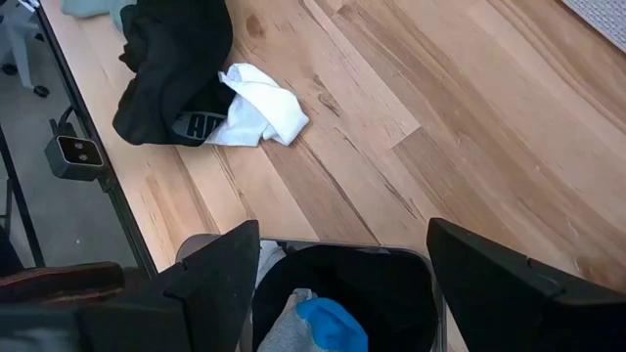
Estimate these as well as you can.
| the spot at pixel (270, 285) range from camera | 10.4in |
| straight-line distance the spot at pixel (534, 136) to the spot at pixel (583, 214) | 2.6in |
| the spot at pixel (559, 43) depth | 9.6in |
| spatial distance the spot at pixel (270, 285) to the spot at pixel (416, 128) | 7.2in |
